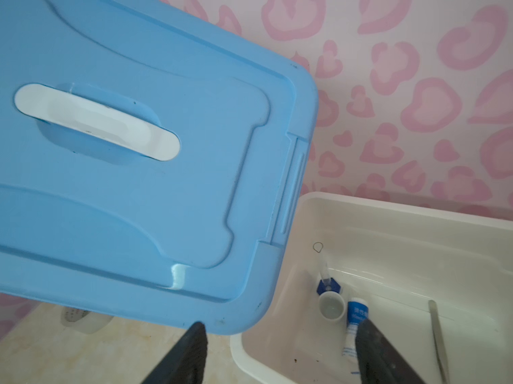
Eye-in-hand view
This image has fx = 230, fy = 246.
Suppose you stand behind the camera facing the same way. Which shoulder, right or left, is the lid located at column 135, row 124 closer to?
left
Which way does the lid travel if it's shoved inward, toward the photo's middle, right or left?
right
